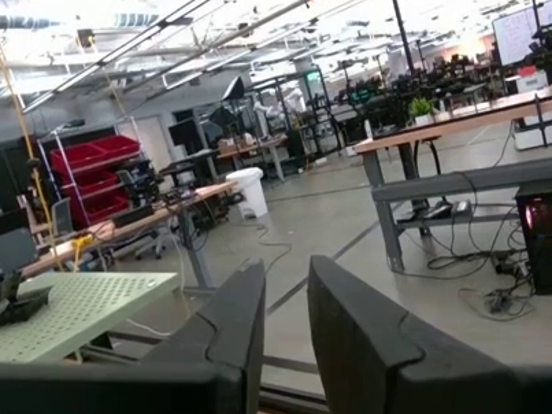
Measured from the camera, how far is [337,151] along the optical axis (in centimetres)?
535.9

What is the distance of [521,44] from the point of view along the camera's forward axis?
3581 mm

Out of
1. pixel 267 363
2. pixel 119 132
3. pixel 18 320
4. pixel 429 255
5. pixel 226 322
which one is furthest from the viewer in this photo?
pixel 119 132

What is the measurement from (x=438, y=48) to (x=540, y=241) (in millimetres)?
2787

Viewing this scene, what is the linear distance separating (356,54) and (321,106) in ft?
2.277

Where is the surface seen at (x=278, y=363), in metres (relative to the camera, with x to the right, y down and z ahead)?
(0.007, 0.750, 2.138)

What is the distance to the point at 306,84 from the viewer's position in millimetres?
4983

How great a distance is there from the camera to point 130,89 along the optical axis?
4.747 meters

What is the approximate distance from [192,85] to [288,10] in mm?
1334

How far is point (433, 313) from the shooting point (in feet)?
7.355

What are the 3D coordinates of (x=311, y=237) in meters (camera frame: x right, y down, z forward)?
(0.301, 0.270, 3.945)

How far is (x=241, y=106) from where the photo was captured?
16.692 feet

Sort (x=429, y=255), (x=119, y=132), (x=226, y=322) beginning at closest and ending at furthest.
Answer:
1. (x=226, y=322)
2. (x=429, y=255)
3. (x=119, y=132)

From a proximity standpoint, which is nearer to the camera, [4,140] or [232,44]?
[4,140]

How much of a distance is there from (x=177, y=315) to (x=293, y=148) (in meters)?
2.909

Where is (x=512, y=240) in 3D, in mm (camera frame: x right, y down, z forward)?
(1344, 191, 2642)

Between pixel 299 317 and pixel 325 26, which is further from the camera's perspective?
pixel 325 26

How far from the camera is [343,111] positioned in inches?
193.13

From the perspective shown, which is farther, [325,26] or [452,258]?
[325,26]

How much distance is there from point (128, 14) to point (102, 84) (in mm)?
933

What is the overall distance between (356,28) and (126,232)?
146.02 inches

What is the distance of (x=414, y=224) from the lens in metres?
2.836

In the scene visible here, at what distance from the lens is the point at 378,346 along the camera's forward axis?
0.217 ft
